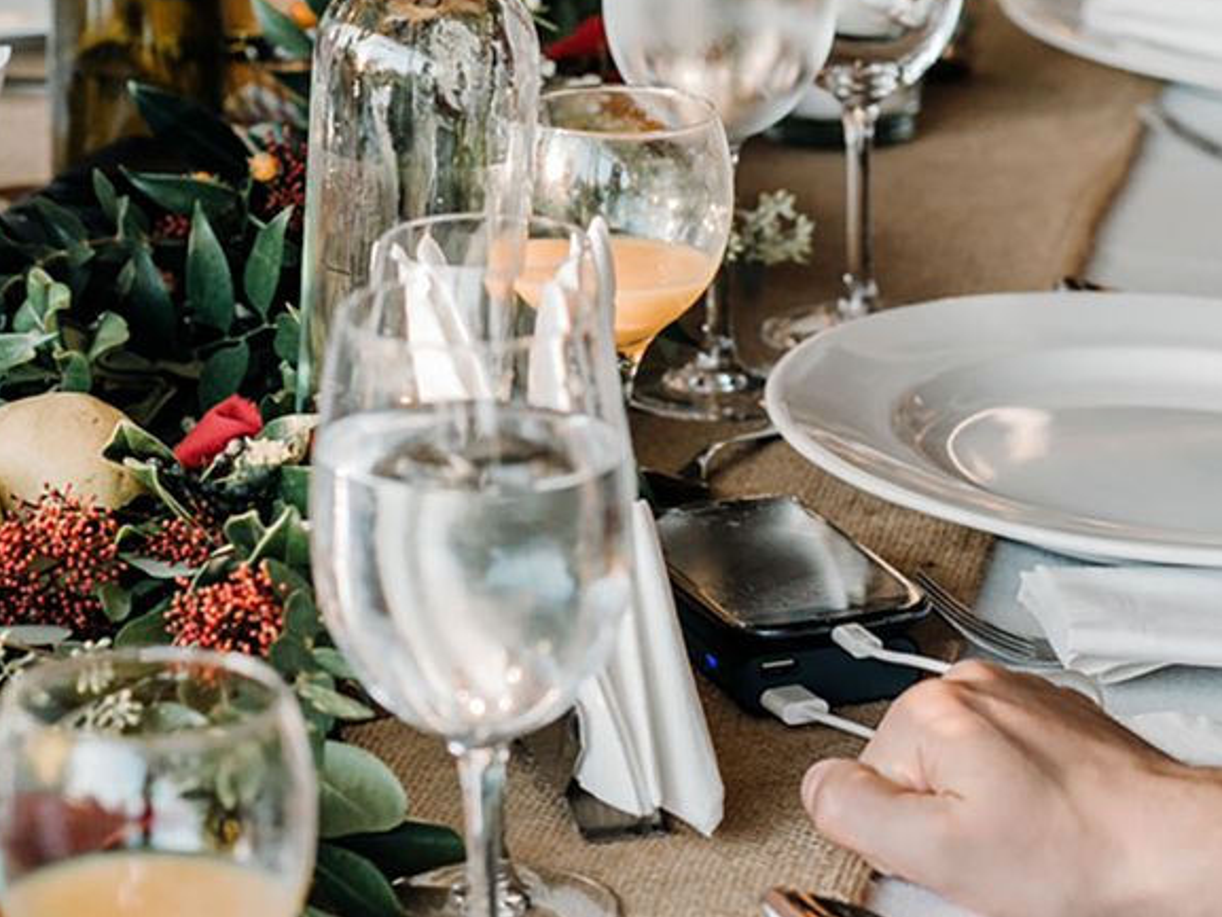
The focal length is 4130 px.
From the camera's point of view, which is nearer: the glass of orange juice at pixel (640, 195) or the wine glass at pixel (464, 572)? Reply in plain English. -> The wine glass is nearer the lens.
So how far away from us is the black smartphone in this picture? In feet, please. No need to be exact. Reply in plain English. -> Somewhere near 5 ft.
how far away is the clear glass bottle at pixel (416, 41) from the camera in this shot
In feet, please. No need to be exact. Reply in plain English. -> Around 5 ft.
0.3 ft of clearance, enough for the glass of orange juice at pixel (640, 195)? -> yes
